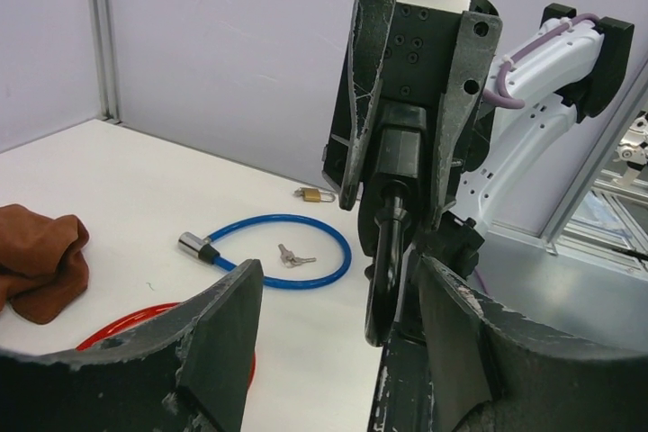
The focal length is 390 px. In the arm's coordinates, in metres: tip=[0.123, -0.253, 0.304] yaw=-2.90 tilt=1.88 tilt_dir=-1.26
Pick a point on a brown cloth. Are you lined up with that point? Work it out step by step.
Brown cloth: pixel (23, 265)
Going straight down, the gripper lands: below the picture
Offset right in the picture ≈ -0.302 m
Offset up in the picture ≈ 0.206 m
Picture right, in the arm's axes = (cos(yaw), sin(yaw)) = (cos(-2.90), sin(-2.90)) = (-0.971, -0.239)
Picture up, in the arm's axes = (-sin(yaw), cos(yaw)) = (0.239, -0.971)
Move = offset right × picture right + offset up × picture up = -0.302 × (-0.971, -0.239) + 0.206 × (0.239, -0.971) = (0.342, -0.128) m
Target = tip + move = (0.123, -0.253) + (0.342, -0.128) = (0.465, -0.381) m
Length of the move = √(0.342² + (-0.128)²) = 0.365 m
Lined up (within 0.02 m)? 0.365 ≥ 0.02, so no
